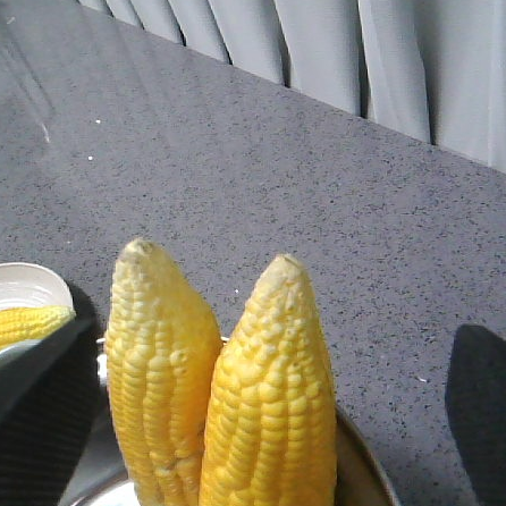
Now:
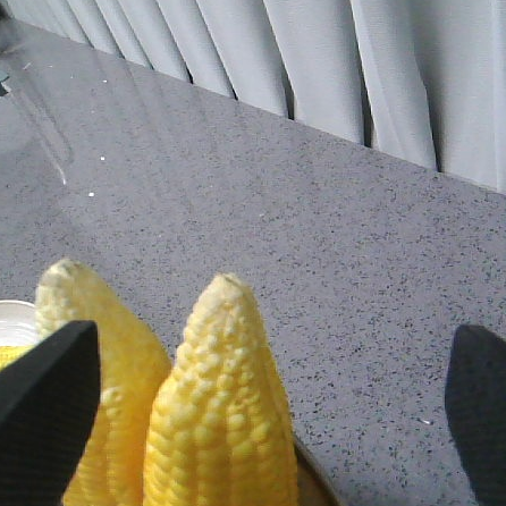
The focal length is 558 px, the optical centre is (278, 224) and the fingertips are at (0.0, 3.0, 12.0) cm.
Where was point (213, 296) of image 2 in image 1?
[276, 274]
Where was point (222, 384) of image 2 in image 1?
[283, 348]
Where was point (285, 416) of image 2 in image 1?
[330, 375]
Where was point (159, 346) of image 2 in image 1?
[212, 314]
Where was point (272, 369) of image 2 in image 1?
[321, 336]
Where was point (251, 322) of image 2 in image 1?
[306, 296]
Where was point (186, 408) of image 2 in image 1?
[252, 369]
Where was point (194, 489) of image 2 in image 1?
[258, 435]
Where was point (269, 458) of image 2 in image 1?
[320, 411]
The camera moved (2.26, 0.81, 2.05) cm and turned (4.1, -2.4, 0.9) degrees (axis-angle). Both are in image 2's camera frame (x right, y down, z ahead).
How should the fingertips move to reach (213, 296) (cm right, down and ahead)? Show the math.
Same point in image 1: (276, 274)
Lens distortion: small
Corrected for the turn = (276, 274) rotated by (-4.1, 2.4, -0.9) degrees = (301, 314)
Shift in x = 301 - 213 = 88 px
Pixels from centre = 301 - 278 = 23 px
Depth = (focal length * move right - pixels from centre * move ahead) / shift = (558 * 2.26 - 23 * 2.05) / 88 = (1261.08 - 47.15) / 88 = 1213.93 / 88 = 13.8 cm
Right of the camera = (x - centre x) * depth / focal length = (213 - 278) * 13.8 / 558 = -1.6 cm
Down from the camera = (y - centre y) * depth / focal length = (296 - 224) * 13.8 / 558 = 1.8 cm
Offset = (right, down, depth) - fingertips = (-1.6, 1.8, 13.8) - (0.0, 3.0, 12.0) = (-1.6, -1.2, 1.8) cm
Between the fingers? no
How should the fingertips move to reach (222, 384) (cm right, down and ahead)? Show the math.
Same point in image 1: (283, 348)
Lens distortion: small
Corrected for the turn = (283, 348) rotated by (-4.1, 2.4, -0.9) degrees = (309, 391)
Shift in x = 309 - 222 = 87 px
Pixels from centre = 309 - 278 = 31 px
Depth = (focal length * move right - pixels from centre * move ahead) / shift = (558 * 2.26 - 31 * 2.05) / 87 = (1261.08 - 63.55) / 87 = 1197.53 / 87 = 13.8 cm
Right of the camera = (x - centre x) * depth / focal length = (222 - 278) * 13.8 / 558 = -1.4 cm
Down from the camera = (y - centre y) * depth / focal length = (384 - 224) * 13.8 / 558 = 4.0 cm
Offset = (right, down, depth) - fingertips = (-1.4, 4.0, 13.8) - (0.0, 3.0, 12.0) = (-1.4, 1.0, 1.8) cm
Between the fingers? maybe
